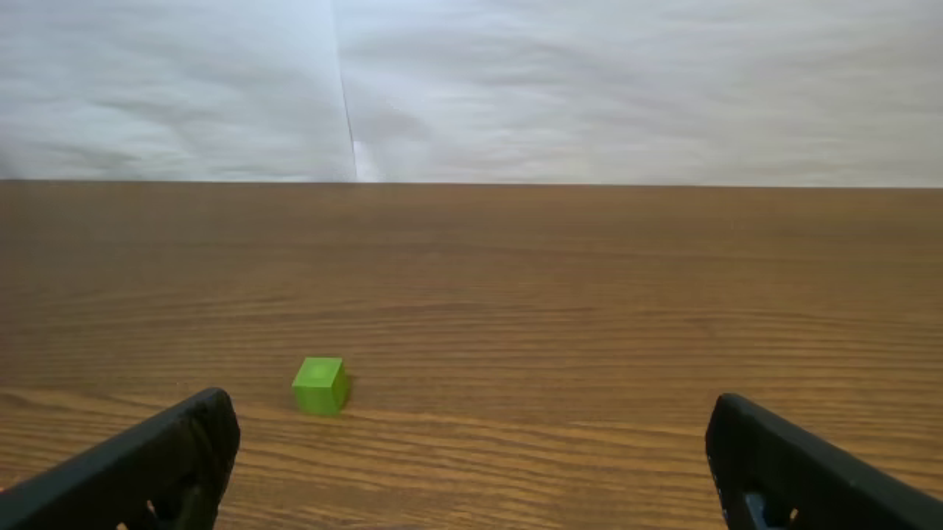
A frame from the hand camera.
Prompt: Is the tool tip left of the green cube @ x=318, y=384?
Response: nope

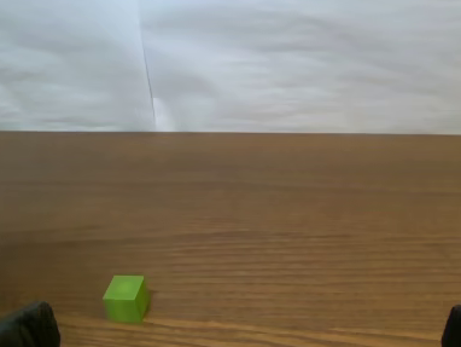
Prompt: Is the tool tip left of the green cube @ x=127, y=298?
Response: nope

